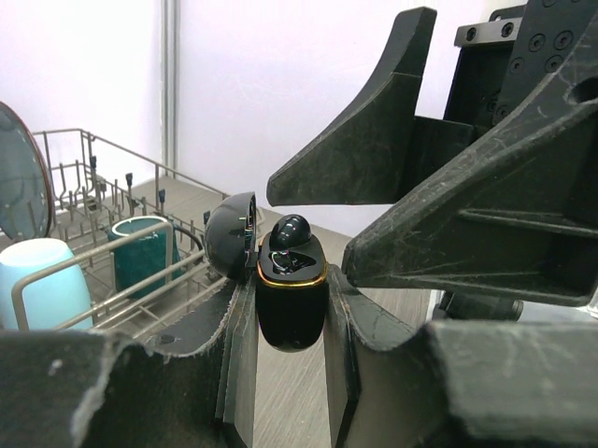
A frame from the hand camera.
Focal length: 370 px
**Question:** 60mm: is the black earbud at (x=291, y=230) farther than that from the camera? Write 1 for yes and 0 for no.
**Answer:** 1

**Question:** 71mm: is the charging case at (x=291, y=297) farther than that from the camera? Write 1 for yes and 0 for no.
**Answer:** 1

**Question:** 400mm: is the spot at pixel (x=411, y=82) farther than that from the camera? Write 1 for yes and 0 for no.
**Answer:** 0

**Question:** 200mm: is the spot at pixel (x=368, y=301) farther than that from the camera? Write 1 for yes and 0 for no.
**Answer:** 0

